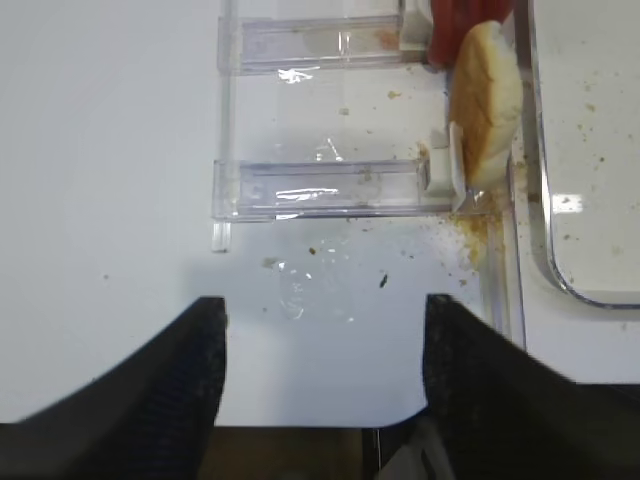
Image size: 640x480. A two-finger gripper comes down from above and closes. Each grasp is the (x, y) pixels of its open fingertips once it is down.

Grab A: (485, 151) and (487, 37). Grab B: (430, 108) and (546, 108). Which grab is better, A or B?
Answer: B

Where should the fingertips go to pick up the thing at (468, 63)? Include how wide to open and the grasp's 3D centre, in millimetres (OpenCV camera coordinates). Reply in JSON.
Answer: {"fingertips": [[447, 111], [527, 113]], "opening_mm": 41, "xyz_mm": [87, -55, 259]}

